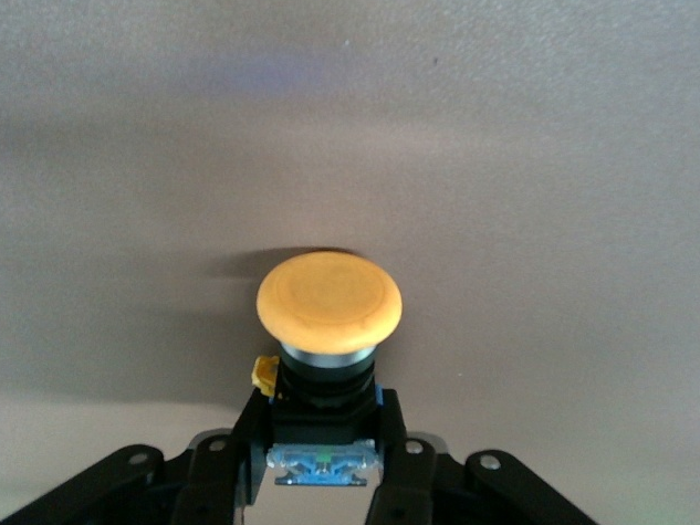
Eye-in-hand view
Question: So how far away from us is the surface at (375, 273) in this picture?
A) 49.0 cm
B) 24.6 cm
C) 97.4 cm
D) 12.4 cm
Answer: D) 12.4 cm

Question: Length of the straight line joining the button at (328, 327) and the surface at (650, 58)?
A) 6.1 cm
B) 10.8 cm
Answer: B) 10.8 cm

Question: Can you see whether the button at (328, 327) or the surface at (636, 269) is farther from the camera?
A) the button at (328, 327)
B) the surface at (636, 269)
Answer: B) the surface at (636, 269)

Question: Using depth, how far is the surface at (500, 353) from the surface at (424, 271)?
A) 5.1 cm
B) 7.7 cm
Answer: A) 5.1 cm

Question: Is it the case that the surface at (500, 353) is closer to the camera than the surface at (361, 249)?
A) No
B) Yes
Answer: A) No

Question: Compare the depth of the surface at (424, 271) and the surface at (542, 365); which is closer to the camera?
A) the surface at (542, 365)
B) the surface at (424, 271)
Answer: B) the surface at (424, 271)

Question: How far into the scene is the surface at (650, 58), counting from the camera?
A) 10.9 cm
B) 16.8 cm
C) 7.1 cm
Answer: A) 10.9 cm

